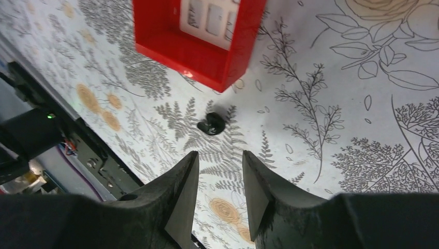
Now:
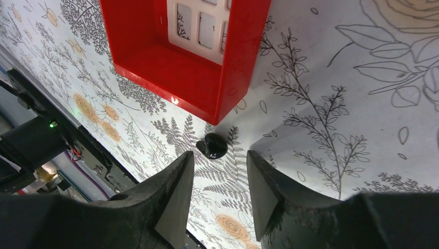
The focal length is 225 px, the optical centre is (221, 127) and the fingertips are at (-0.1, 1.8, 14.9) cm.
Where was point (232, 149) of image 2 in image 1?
[229, 127]
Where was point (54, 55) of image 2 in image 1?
[63, 45]
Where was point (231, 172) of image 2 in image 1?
[227, 151]
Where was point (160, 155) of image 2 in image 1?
[159, 141]
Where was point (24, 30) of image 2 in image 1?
[34, 22]
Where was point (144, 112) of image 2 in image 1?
[148, 98]
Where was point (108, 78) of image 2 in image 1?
[116, 66]
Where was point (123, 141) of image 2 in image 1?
[123, 130]
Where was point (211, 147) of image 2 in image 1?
[212, 123]
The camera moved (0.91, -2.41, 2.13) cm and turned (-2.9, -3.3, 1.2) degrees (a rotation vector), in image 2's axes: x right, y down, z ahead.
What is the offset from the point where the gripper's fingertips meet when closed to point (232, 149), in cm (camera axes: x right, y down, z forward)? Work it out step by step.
In image 1: (229, 127)
Lens distortion: small
Without the rotation = (229, 127) rotated by (2.9, 3.3, -1.2) degrees = (242, 115)
Parallax in y = 115 - 149 = -34 px
Pixels from centre = 115 - 127 = -12 px
Depth = (focal length · move down - pixels from centre · move ahead) / parallax = (225 · (-2.41) - (-12) · 2.13) / (-34) = (-542.25 - (-25.56)) / (-34) = -516.69 / (-34) = 15.2 cm
Right of the camera = (x - centre x) · depth / focal length = (232 - 221) · 15.2 / 225 = 0.7 cm
Down from the camera = (y - centre y) · depth / focal length = (149 - 127) · 15.2 / 225 = 1.5 cm
Offset = (right, down, depth) - fingertips = (0.7, 1.5, 15.2) - (-0.1, 1.8, 14.9) = (0.8, -0.3, 0.3) cm
Would the fingertips close on that exact spot? yes
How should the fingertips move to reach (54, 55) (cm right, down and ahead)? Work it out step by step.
In image 1: (63, 45)
Lens distortion: small
Without the rotation = (63, 45) rotated by (2.9, 3.3, -1.2) degrees = (77, 38)
Parallax in x = 77 - 54 = 23 px
Pixels from centre = 77 - 221 = -144 px
Depth = (focal length · move right - pixels from centre · move ahead) / parallax = (225 · 0.91 - (-144) · 2.13) / 23 = (204.75 - (-306.72)) / 23 = 511.47 / 23 = 22.2 cm
Right of the camera ≈ -16.7 cm
Down from the camera ≈ -7.2 cm
Offset = (right, down, depth) - fingertips = (-16.7, -7.2, 22.2) - (-0.1, 1.8, 14.9) = (-16.6, -9.0, 7.3) cm
Would the fingertips close on that exact spot? no
